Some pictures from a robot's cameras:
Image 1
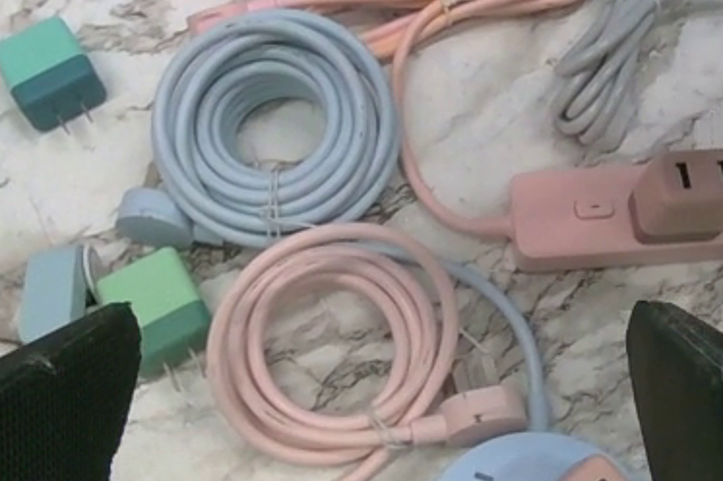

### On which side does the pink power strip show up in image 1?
right

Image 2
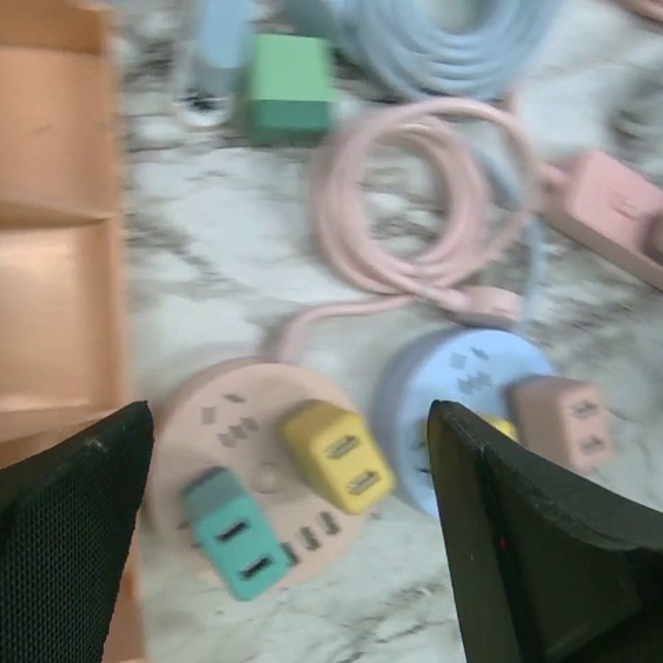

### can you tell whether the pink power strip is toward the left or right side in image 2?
right

